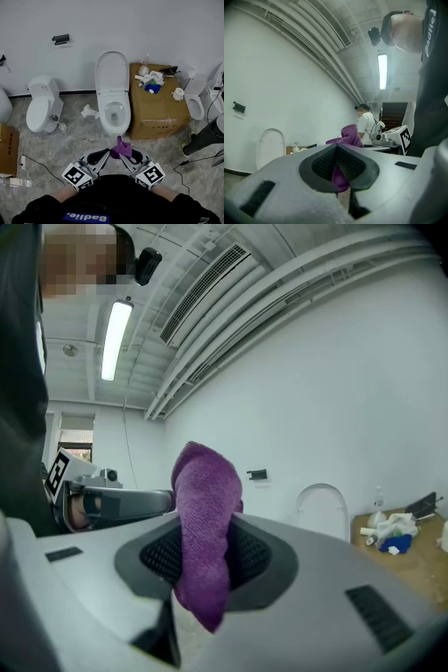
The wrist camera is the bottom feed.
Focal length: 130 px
* **camera distance pixel (250, 462) minus the lid at (323, 508) (meters):** 0.65
* **farther from viewpoint pixel (117, 374) vs pixel (120, 387):** pixel (120, 387)
* **pixel (250, 462) distance from the lid at (323, 508) (meters):** 0.79
* **shallower of pixel (301, 427) and pixel (219, 413):** pixel (301, 427)
* **pixel (96, 408) depth (meters):** 1.93
* **measured distance pixel (219, 413) to pixel (301, 427) (meters):** 1.00
* **camera-to-pixel (92, 414) distance (meters):** 1.89
* **d(pixel (120, 387), pixel (92, 414)) (meters):** 0.88
